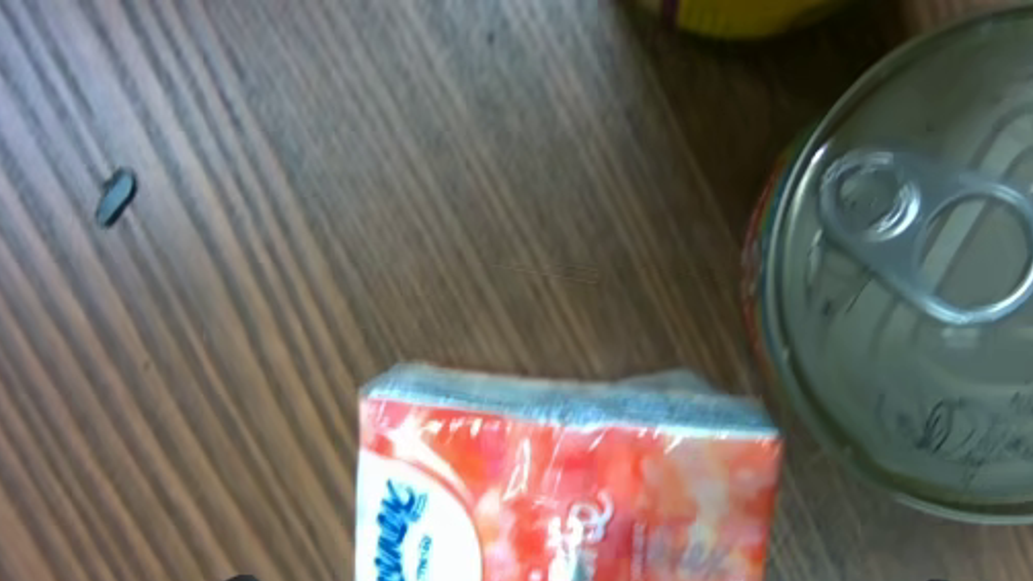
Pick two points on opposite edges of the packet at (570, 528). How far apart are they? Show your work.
Actual size ≈ 7.1 cm
Endpoints: (359, 511), (764, 544)
Size in pixels = √((764 − 359)² + (544 − 511)²) = 406 px
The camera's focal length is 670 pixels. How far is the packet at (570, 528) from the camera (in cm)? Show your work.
Distance from the camera = focal length × actual size ÷ size in pixels = 670 × 7.1 ÷ 406 = 11.7 cm
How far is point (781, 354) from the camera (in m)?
0.104
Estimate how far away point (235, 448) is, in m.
0.145
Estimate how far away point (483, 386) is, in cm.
12.9
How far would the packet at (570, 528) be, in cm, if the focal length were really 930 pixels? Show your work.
Distance from the camera = focal length × actual size ÷ size in pixels = 930 × 7.1 ÷ 406 = 16.3 cm
